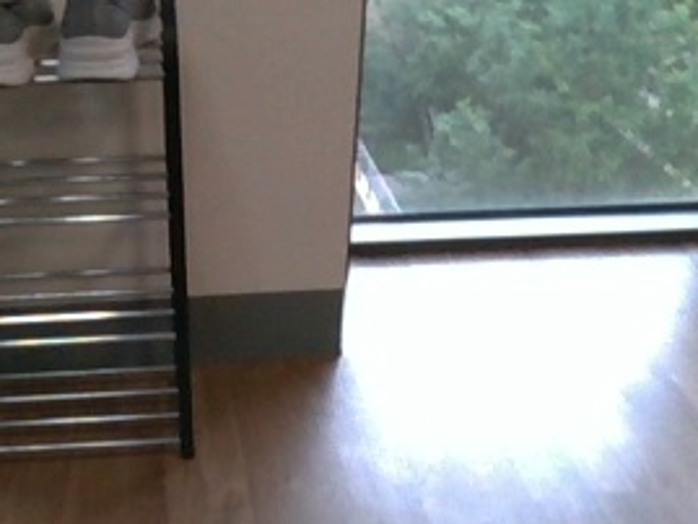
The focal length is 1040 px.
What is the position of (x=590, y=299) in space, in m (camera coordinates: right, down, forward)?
(0.394, 0.067, 1.771)

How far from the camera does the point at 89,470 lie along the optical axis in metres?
1.26

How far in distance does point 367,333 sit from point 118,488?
0.52 metres

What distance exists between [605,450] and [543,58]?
0.74 m

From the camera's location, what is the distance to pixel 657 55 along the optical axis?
1.89 meters

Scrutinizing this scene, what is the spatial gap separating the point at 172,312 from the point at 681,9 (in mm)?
1015

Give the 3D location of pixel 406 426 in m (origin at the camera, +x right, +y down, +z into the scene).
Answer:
(0.076, 0.225, 1.409)

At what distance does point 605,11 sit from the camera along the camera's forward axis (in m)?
1.83

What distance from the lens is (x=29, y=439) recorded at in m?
1.31

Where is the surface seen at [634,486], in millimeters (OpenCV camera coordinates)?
(358, 285, 1329)

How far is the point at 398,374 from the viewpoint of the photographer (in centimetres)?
152.3

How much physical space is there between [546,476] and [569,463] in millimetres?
49

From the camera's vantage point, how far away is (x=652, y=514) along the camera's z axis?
127.9 centimetres

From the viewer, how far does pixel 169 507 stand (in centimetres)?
121.6

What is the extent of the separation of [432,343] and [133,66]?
667 mm

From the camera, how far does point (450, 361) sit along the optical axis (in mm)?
1570

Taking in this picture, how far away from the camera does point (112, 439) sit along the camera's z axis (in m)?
1.32
